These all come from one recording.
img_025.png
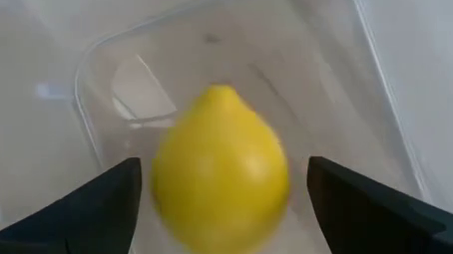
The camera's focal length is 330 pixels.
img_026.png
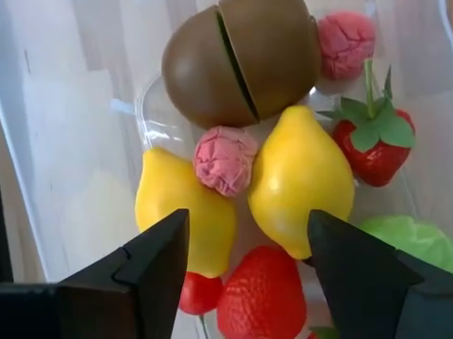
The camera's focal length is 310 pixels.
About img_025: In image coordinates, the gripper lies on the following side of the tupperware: left.
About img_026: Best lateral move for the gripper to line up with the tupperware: left.
